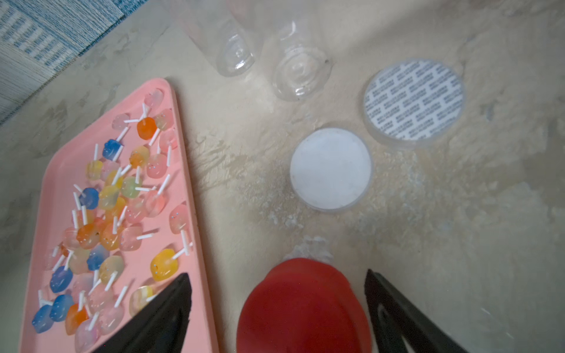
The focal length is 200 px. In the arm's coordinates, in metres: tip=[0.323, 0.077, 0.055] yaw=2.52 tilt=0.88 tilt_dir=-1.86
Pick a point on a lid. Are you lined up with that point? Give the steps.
Lid: pixel (415, 94)
Going straight down, the gripper lands at: (302, 278)
Offset right in the image ≈ 0.081 m
Offset up in the image ≈ 0.105 m
Image right, in the arm's axes = (cos(yaw), sin(yaw)) = (cos(2.52), sin(2.52)) = (-0.813, 0.582)
Image up, in the arm's axes = (-sin(yaw), cos(yaw)) = (-0.582, -0.813)
Move = offset right × image right + offset up × image up = 0.081 × (-0.813, 0.582) + 0.105 × (-0.582, -0.813) = (-0.127, -0.038) m
New position = tip + move = (0.323, 0.077) + (-0.127, -0.038) = (0.196, 0.039) m
Distance to move = √((-0.127)² + (-0.038)²) = 0.133 m
Lined up (within 0.02 m)? 0.133 ≥ 0.02, so no
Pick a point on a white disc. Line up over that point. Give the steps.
White disc: pixel (330, 163)
Going straight down, the gripper lands at: (302, 278)
Offset right in the image ≈ 0.025 m
Offset up in the image ≈ 0.068 m
Image right, in the arm's axes = (cos(yaw), sin(yaw)) = (cos(2.52), sin(2.52)) = (-0.813, 0.582)
Image up, in the arm's axes = (-sin(yaw), cos(yaw)) = (-0.582, -0.813)
Move = offset right × image right + offset up × image up = 0.025 × (-0.813, 0.582) + 0.068 × (-0.582, -0.813) = (-0.060, -0.041) m
New position = tip + move = (0.323, 0.077) + (-0.060, -0.041) = (0.263, 0.036) m
Distance to move = √((-0.060)² + (-0.041)²) = 0.073 m
Lined up already (within 0.02 m)? 0.073 ≥ 0.02, so no
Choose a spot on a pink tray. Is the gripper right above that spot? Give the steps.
Pink tray: pixel (67, 164)
Going straight down, the gripper lands at: (302, 278)
Offset right in the image ≈ -0.333 m
Offset up in the image ≈ 0.120 m
Image right, in the arm's axes = (cos(yaw), sin(yaw)) = (cos(2.52), sin(2.52)) = (-0.813, 0.582)
Image up, in the arm's axes = (-sin(yaw), cos(yaw)) = (-0.582, -0.813)
Move = offset right × image right + offset up × image up = -0.333 × (-0.813, 0.582) + 0.120 × (-0.582, -0.813) = (0.201, -0.291) m
New position = tip + move = (0.323, 0.077) + (0.201, -0.291) = (0.524, -0.214) m
Distance to move = √(0.201² + (-0.291)²) = 0.354 m
Lined up (within 0.02 m)? 0.354 ≥ 0.02, so no
